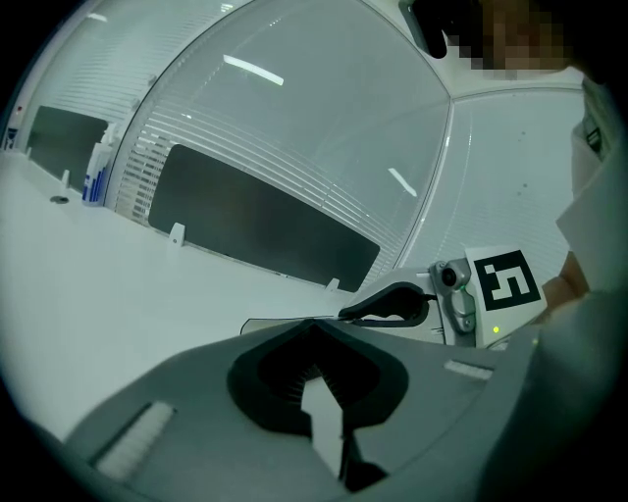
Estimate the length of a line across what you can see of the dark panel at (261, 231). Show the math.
True size ~ 22.6 cm
Opposite edges: (248, 263), (279, 189)
Apparent size = sqrt((279 - 248)**2 + (263 - 189)**2) = 80 px
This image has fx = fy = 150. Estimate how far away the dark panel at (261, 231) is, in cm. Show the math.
Depth = focal length * true size / apparent size = 150 * 22.6 / 80 = 42.4 cm
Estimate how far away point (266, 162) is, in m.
0.384
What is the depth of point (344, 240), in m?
0.510
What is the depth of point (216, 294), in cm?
25.0
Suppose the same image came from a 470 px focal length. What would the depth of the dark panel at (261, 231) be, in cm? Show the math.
Depth = focal length * true size / apparent size = 470 * 22.6 / 80 = 132.8 cm
